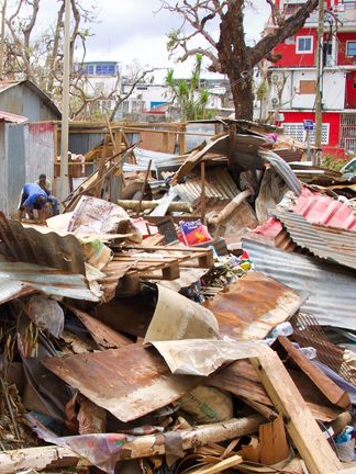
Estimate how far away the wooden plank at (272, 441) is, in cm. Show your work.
Edges: (275, 419), (275, 464)
Actual size ≈ 31.6 cm
Apparent size = 464 − 419 = 45 px
Focal length ≈ 650 px
Depth = focal length × actual size / apparent size = 650 × 31.6 / 45 = 456.4 cm
